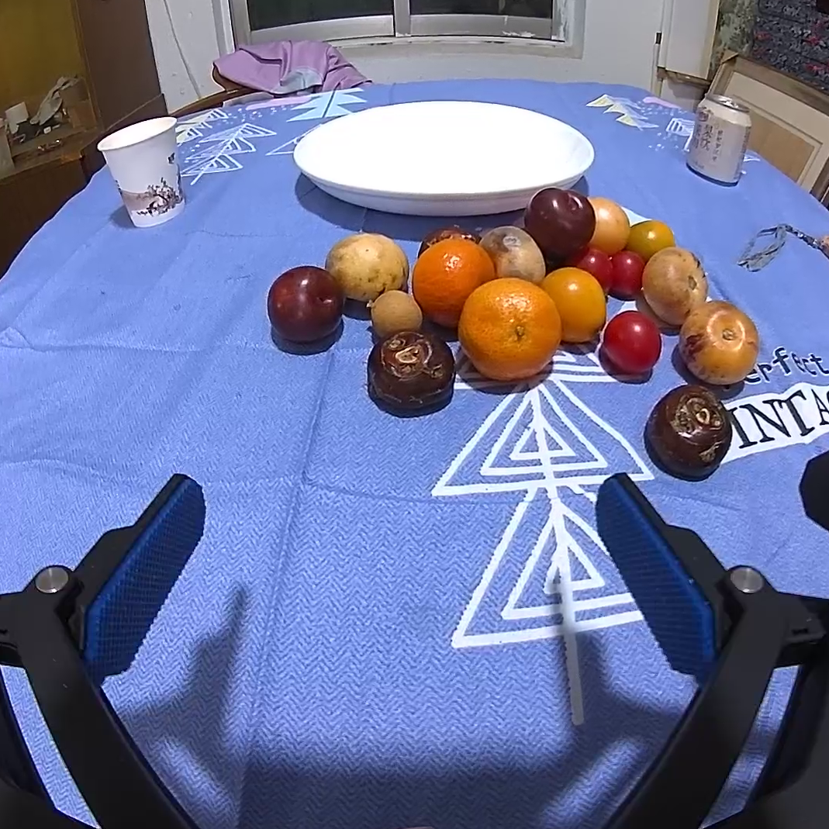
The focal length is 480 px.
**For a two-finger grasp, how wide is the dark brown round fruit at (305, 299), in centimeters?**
3.8 centimeters.

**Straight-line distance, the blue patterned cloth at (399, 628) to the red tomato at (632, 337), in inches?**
6.5 inches.

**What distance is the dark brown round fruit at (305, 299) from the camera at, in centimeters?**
23.2 centimeters.

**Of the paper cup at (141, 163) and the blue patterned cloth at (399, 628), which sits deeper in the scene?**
The paper cup.

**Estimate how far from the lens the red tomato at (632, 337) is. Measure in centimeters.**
21.0 centimeters.

